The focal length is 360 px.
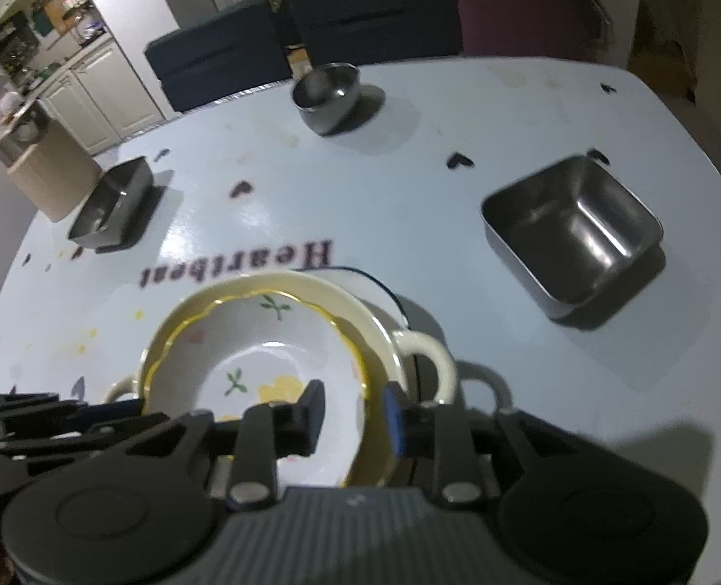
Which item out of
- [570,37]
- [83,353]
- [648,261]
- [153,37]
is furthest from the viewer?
[153,37]

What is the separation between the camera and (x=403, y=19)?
63.4cm

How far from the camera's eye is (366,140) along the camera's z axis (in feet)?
1.181

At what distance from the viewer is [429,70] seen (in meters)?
0.421

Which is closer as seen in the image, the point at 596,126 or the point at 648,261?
the point at 648,261

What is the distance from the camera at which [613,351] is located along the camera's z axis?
0.676ft

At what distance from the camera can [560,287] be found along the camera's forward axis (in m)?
0.237

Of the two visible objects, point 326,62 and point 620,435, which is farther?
point 326,62

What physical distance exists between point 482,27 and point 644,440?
1679 millimetres

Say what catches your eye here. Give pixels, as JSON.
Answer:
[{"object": "cream two-handled bowl", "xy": [375, 327]}, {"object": "round steel bowl", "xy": [330, 100]}]

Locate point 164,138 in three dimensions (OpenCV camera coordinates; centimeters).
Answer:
(-31.7, -25.5, 48.4)

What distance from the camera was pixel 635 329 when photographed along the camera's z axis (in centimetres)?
20.9

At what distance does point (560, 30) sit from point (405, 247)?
69.70 inches

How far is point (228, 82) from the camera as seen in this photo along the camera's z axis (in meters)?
0.777

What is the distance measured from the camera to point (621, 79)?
1.197ft

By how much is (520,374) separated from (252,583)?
8.58 inches

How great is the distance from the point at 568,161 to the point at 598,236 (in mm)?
67

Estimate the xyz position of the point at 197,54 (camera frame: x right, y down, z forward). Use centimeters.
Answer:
(-40.9, -60.7, 69.3)
